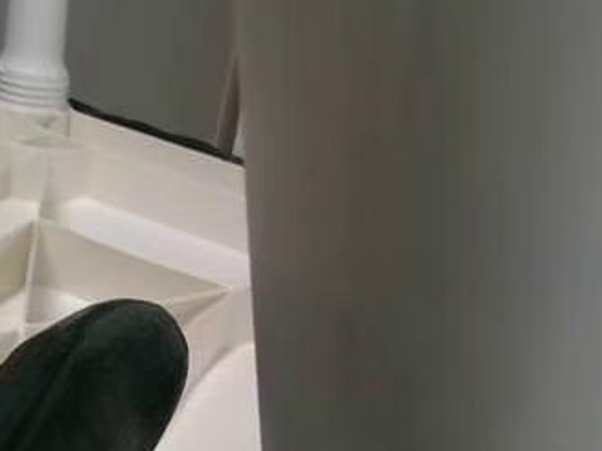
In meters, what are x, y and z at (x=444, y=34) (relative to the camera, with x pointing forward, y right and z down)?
(0.050, 0.010, -0.013)

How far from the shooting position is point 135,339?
84 millimetres

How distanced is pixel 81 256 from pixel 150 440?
0.276 m

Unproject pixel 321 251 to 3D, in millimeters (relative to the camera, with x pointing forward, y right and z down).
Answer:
(61, 2, 2)

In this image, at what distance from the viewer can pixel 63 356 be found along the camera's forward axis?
75mm

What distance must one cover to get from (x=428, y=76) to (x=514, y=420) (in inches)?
1.10

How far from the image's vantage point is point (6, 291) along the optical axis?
327mm

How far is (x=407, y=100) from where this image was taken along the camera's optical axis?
5.3cm

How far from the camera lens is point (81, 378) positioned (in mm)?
73

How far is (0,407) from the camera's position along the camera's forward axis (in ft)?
0.224

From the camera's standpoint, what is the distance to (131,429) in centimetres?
7.8

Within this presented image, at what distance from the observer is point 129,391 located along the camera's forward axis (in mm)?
79

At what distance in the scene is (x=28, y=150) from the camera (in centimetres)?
41.7

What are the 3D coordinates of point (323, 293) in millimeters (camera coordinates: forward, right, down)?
(62, 2, 6)
